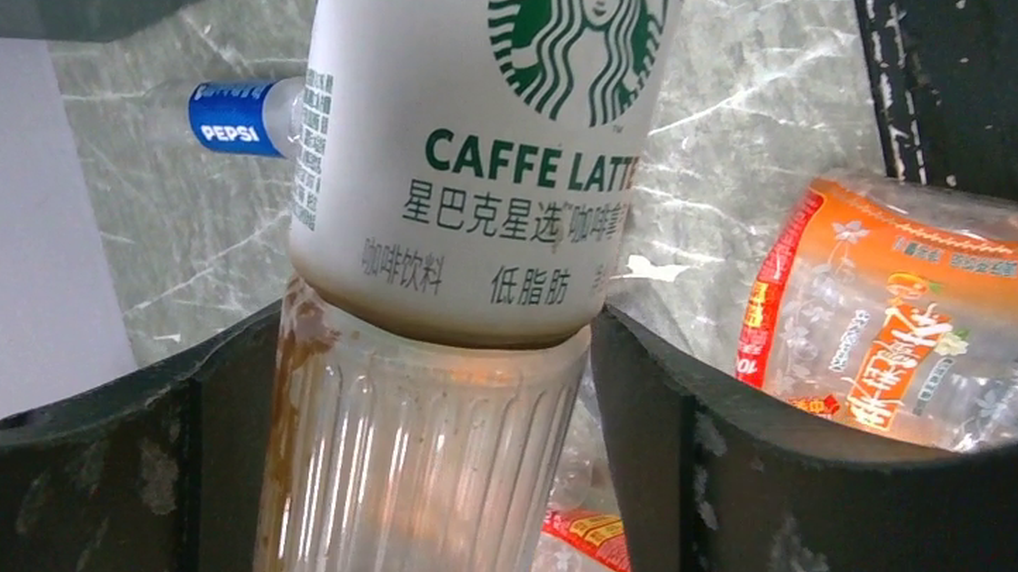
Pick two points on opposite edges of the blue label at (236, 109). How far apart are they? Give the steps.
Real size ≈ 5.0 cm
Opposite edges: (236, 83), (236, 152)
Apparent size = 152 - 83 = 69 px
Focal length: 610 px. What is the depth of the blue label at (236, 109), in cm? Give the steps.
Distance from the camera = focal length · real size / apparent size = 610 · 5.0 / 69 = 44.2 cm
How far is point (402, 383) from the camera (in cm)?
9.2
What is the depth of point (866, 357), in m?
0.267
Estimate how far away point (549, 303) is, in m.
0.093
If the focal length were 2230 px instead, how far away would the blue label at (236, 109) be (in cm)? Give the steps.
Distance from the camera = focal length · real size / apparent size = 2230 · 5.0 / 69 = 161.6 cm
